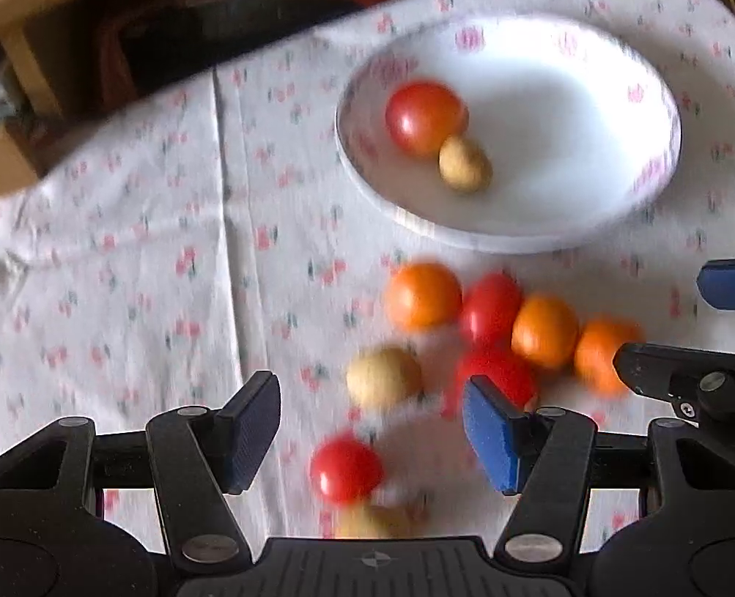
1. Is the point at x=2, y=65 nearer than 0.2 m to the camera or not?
No
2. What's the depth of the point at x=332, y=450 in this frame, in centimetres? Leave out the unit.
19.9
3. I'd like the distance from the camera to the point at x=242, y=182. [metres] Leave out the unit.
0.310
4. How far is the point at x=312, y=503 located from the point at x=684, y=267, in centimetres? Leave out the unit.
20.3
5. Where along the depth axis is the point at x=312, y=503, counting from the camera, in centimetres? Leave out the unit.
21.0
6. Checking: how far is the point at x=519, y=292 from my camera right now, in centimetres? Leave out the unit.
22.1
